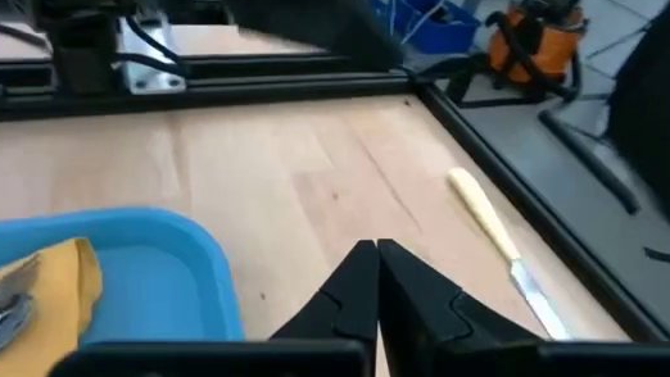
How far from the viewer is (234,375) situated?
35mm

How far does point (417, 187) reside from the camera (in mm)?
396

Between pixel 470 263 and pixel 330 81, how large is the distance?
0.253m

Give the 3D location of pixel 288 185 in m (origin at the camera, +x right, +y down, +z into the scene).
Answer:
(-0.041, -0.003, 0.364)

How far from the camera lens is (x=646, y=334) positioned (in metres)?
0.318

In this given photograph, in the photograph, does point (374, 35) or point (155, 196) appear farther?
point (155, 196)

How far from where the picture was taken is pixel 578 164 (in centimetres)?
206.5

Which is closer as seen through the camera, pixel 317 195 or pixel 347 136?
pixel 317 195

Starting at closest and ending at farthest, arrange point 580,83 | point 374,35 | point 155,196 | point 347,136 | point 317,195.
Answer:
point 374,35
point 155,196
point 317,195
point 347,136
point 580,83

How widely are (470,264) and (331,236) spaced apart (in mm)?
116

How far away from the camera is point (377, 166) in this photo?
40.8 cm

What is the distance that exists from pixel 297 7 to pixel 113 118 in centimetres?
26.9

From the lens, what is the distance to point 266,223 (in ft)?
1.079

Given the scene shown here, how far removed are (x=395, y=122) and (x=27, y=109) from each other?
35.3cm

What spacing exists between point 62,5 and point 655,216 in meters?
2.304

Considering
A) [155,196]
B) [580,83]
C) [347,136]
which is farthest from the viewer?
[580,83]

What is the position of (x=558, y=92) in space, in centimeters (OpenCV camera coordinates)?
(132.3, -56.6, 244.1)

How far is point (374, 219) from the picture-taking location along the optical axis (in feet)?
1.163

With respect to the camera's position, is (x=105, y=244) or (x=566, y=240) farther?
(x=566, y=240)

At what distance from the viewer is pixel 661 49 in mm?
1995

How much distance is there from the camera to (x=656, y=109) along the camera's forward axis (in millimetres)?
1975

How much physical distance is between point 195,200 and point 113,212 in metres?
0.063

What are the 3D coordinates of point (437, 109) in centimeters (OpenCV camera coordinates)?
(12.1, -9.4, 49.5)
